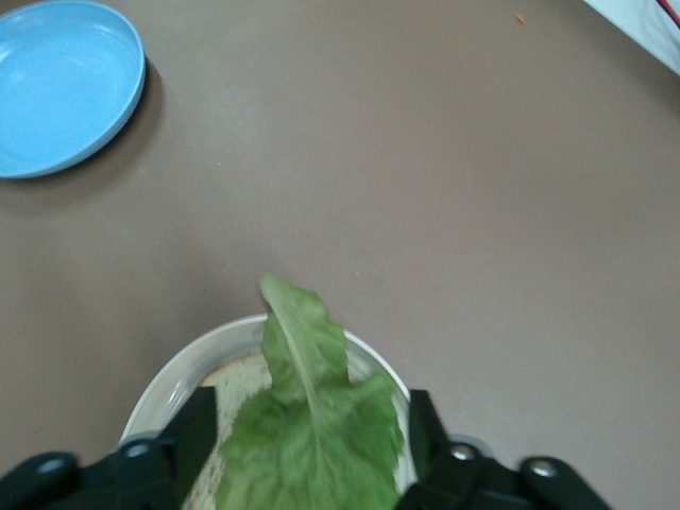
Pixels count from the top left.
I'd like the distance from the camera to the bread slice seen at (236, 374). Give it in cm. Somewhere near 28.1 cm.
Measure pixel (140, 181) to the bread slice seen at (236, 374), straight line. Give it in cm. Straight line: 19.8 cm.
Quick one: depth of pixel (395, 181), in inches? About 13.5 in.
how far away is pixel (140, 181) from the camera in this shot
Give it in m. About 0.360 m.
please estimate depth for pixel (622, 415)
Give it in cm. I'd say 27.2 cm.
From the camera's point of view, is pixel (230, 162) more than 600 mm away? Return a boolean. False
